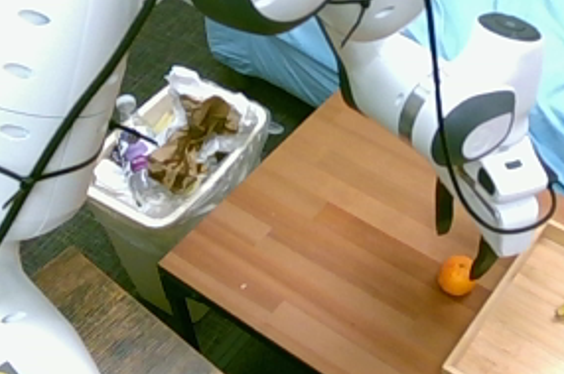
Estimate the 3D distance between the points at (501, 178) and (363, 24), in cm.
33.7
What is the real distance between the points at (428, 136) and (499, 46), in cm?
11.8
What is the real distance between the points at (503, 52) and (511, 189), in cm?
15.8
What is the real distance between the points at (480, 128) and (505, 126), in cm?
4.4
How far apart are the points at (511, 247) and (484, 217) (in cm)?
5.1
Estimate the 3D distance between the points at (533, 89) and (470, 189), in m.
0.164
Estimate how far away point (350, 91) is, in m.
0.860
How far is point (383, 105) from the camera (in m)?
0.830
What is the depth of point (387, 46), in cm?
63.8
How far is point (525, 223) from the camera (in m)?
0.895
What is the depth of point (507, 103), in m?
0.807
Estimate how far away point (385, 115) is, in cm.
83.3
